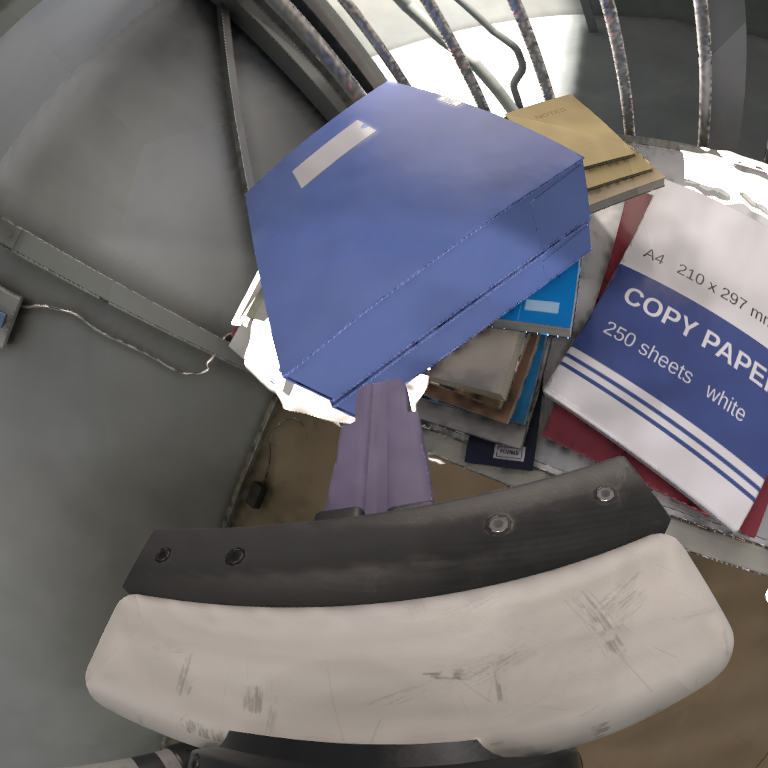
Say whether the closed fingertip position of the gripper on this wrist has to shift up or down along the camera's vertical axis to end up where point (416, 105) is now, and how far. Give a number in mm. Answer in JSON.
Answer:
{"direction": "up", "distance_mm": 278}

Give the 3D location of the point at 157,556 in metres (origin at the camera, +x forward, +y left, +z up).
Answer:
(0.062, 0.051, -0.039)

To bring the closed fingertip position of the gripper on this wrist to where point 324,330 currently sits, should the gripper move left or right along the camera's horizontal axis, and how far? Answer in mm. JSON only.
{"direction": "left", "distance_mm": 38}

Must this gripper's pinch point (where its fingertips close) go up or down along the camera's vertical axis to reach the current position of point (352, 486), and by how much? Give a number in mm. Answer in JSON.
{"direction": "down", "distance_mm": 20}

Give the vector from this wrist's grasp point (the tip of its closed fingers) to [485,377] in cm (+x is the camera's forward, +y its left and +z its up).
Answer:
(11.5, -7.8, 1.3)

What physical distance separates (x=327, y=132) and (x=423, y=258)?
28.2 centimetres

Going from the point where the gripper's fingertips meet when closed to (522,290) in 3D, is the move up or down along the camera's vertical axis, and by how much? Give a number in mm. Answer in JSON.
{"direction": "up", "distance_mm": 76}

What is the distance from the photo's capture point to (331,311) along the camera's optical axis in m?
0.218

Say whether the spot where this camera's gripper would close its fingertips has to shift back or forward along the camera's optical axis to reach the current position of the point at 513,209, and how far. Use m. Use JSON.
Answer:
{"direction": "forward", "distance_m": 0.027}

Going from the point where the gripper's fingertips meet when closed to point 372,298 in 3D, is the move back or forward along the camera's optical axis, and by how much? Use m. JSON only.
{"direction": "forward", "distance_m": 0.051}

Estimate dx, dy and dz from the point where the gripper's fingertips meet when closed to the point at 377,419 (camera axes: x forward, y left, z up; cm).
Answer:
(-3.1, 0.3, -0.5)

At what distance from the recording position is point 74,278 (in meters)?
0.291

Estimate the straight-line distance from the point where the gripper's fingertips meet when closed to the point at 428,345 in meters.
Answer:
0.109

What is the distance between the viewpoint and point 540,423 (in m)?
0.299

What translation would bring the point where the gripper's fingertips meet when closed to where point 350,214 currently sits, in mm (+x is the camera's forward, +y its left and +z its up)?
(95, 26, 136)

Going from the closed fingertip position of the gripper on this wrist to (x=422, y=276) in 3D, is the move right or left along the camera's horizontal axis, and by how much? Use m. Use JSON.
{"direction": "right", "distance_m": 0.022}

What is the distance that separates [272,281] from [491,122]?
8.46 inches

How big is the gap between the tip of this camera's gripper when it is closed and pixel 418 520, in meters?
0.093

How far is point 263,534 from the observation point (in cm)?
6.5

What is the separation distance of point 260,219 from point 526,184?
271 millimetres
